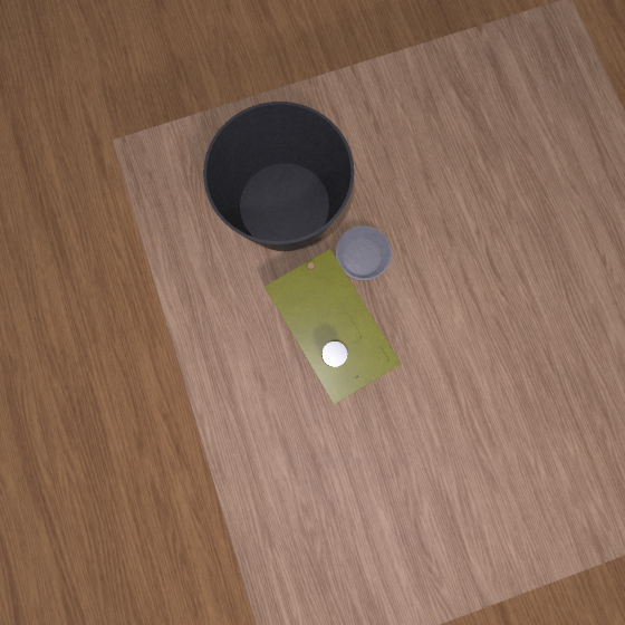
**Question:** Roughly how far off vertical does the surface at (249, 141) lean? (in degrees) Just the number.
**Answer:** 12

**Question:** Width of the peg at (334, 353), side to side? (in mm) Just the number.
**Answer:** 36

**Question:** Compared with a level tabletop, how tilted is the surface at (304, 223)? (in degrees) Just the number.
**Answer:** 0

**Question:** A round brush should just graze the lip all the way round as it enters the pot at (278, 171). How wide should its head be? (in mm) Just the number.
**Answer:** 211

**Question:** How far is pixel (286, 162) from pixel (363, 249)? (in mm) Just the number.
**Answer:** 208

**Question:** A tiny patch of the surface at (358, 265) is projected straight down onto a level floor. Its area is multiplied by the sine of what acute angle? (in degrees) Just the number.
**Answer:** 90

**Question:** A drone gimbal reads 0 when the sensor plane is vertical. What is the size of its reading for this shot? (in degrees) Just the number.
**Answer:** 82

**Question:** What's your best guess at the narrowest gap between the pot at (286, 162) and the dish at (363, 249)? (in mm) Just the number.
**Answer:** 28

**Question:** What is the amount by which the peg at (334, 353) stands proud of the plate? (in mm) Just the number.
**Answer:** 50

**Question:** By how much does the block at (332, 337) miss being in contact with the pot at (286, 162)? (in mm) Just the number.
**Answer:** 25

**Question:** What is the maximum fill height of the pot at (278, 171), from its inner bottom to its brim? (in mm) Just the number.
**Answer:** 131

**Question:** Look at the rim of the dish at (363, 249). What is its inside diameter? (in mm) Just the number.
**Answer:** 87

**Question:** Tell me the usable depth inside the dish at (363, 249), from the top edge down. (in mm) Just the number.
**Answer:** 25

